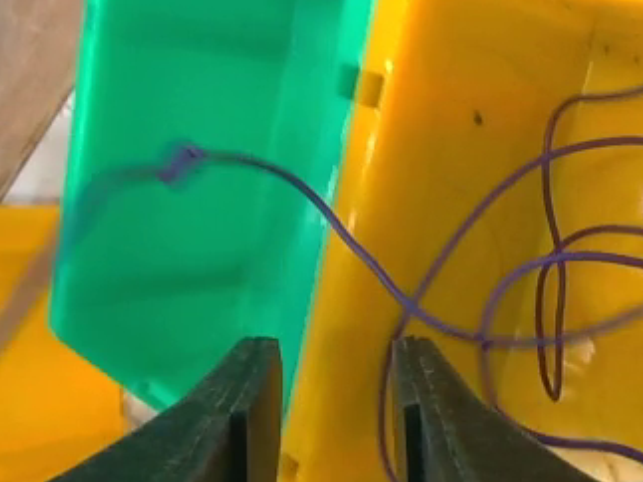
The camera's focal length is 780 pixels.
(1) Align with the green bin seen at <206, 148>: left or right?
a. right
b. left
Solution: b
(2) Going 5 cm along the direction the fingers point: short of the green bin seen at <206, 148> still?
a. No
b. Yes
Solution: b
